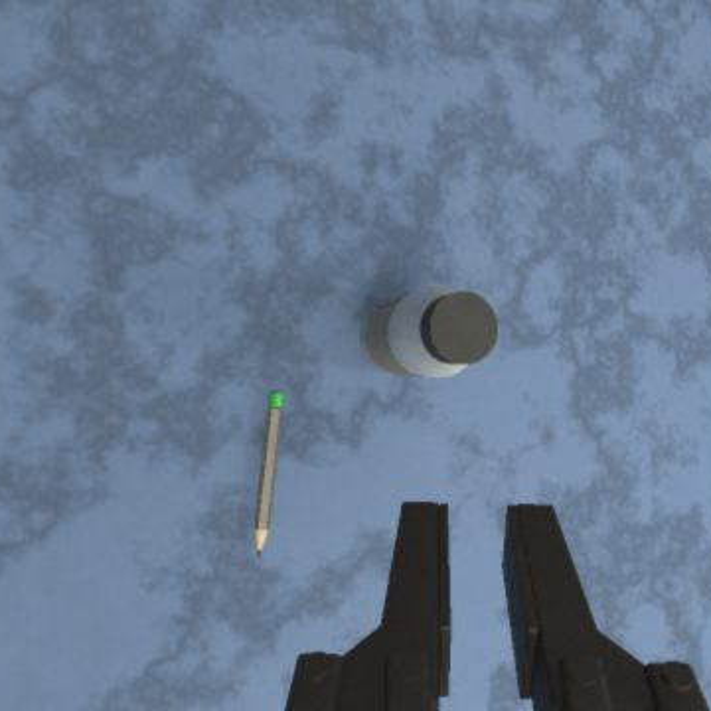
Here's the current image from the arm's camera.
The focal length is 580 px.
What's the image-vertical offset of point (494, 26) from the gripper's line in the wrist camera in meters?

up 0.131

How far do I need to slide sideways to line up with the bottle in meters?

left 0.013

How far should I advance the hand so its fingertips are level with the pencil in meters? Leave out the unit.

0.141

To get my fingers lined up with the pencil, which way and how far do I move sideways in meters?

left 0.096

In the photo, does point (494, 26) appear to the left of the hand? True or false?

False

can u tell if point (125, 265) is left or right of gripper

left

